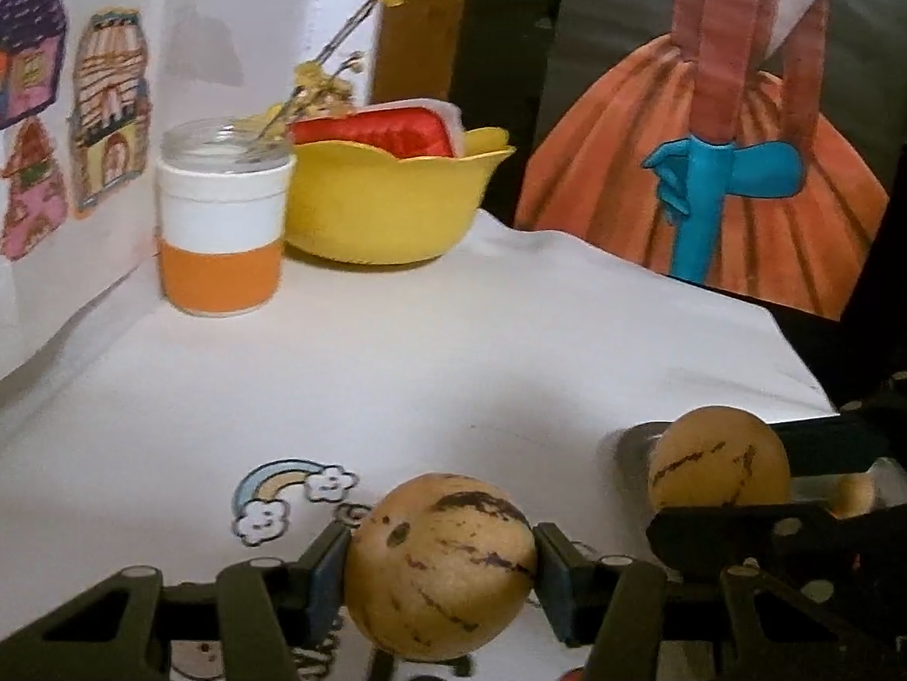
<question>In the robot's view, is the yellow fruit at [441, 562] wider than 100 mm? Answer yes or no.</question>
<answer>no</answer>
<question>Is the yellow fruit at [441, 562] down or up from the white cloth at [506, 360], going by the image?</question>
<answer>down</answer>
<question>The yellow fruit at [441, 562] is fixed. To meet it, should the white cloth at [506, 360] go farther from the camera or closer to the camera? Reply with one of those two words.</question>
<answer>closer</answer>
